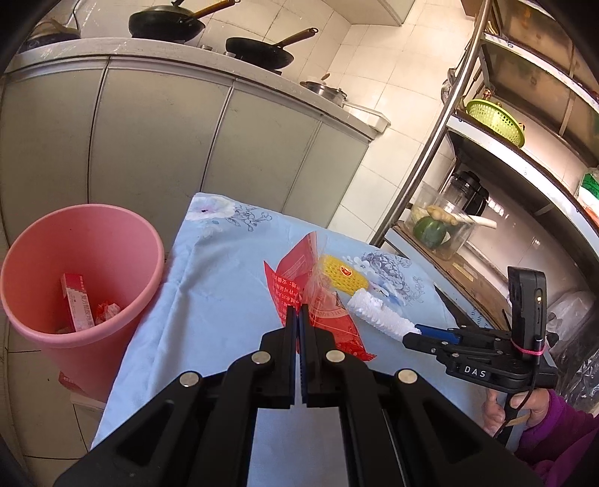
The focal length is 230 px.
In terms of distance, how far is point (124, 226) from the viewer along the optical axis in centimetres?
25.4

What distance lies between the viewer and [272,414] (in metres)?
0.152

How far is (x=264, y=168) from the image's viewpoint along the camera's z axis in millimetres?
823

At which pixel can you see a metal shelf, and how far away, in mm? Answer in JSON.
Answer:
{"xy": [442, 124], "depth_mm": 475}

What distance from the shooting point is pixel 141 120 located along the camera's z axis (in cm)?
44.6

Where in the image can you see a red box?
(77, 304)

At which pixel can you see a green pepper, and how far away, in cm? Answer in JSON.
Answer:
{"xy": [431, 230], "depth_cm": 56.4}

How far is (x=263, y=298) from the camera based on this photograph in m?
0.261

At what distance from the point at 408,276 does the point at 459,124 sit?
447mm

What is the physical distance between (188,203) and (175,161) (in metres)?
0.170

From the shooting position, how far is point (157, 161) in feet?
1.842

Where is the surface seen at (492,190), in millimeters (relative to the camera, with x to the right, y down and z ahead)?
(782, -260, 662)

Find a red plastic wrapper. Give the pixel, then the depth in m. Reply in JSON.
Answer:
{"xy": [296, 266], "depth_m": 0.163}

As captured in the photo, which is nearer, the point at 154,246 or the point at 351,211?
the point at 154,246

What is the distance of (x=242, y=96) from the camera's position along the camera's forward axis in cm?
58.1

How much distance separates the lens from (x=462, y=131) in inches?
17.25

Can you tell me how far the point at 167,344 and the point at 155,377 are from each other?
3.1 cm

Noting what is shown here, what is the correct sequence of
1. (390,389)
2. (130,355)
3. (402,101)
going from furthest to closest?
(402,101)
(130,355)
(390,389)

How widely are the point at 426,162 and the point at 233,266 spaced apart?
58.0 cm

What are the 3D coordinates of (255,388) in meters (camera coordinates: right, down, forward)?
(-0.014, 0.044, 0.066)

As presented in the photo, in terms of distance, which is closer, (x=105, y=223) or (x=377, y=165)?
(x=105, y=223)

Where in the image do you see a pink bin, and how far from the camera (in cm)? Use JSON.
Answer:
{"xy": [112, 232], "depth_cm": 25.3}

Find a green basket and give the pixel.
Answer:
(494,122)
